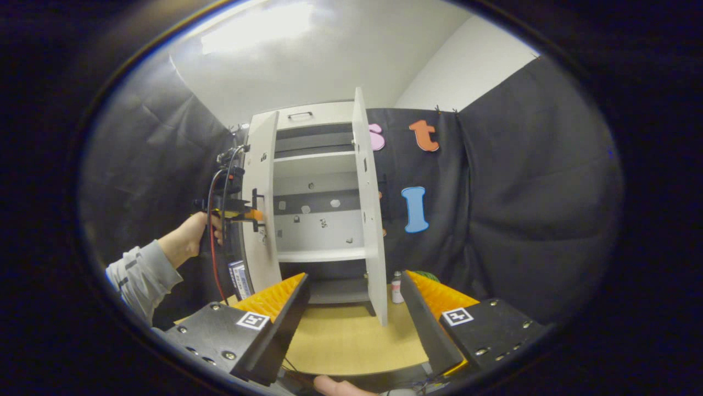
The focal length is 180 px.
> Using depth, how far is the point at (352, 292) from the white shoe cabinet seen at (319, 181)? Reply in plain English.
About 26.9 in.
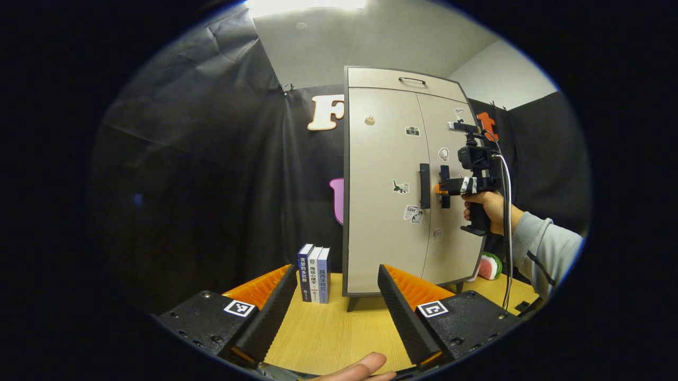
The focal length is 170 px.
> Using depth, how far is the point at (411, 236) from the beige cabinet seen at (392, 185)? Reply in plain English.
About 7.5 in.
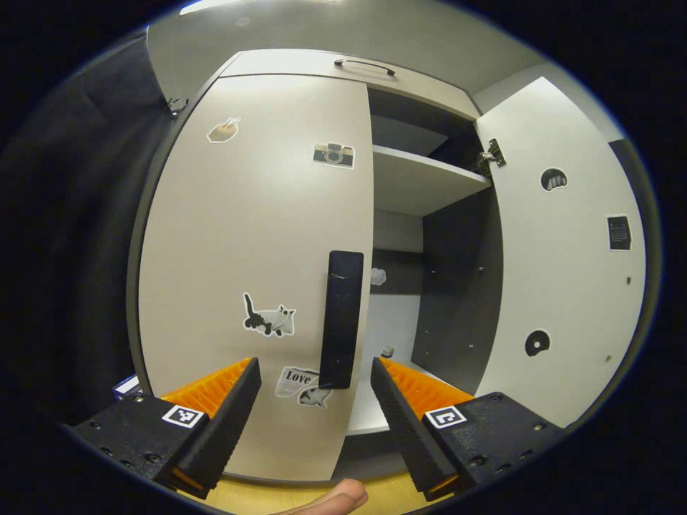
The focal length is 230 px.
> Using depth, how far is the point at (476, 169) from the flat black handle seen at (340, 318)? Reply in plain English.
About 17.2 in.
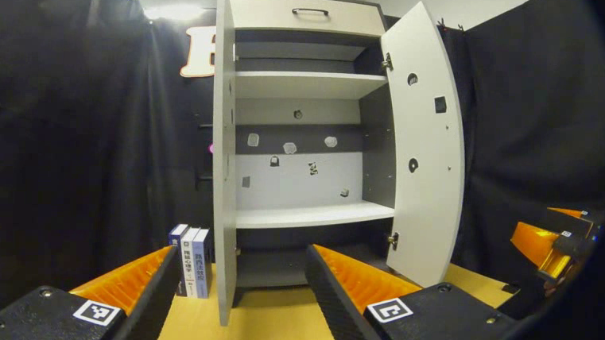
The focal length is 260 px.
> Using depth, how far is the point at (272, 277) from the cabinet seen at (307, 15)? Reply in plain English.
About 34.5 in.
